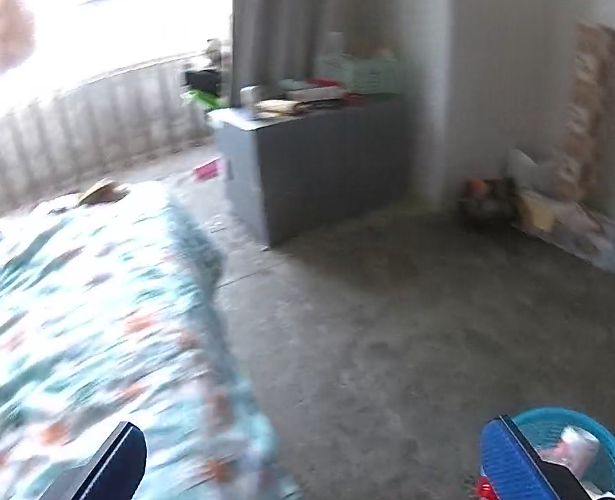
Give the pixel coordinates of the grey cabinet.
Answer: [315, 168]
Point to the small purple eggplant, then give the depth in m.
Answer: There isn't a small purple eggplant in this view.
